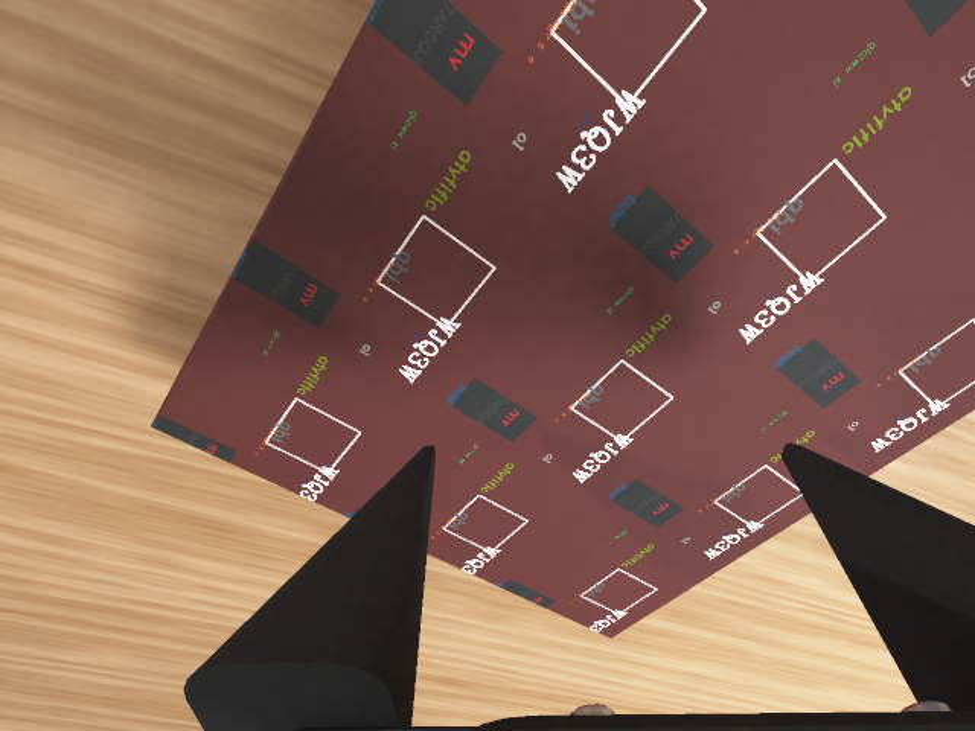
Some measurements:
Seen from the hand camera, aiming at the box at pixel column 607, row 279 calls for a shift up.
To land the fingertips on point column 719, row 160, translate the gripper 1 inch to the right, 2 inches up and 1 inch forward.
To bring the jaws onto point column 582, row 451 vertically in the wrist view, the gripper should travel 1 inch down.
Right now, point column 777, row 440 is 3 inches from the gripper tips.
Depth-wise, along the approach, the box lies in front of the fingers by 1 inch.
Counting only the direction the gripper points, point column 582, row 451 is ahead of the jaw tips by 1 inch.
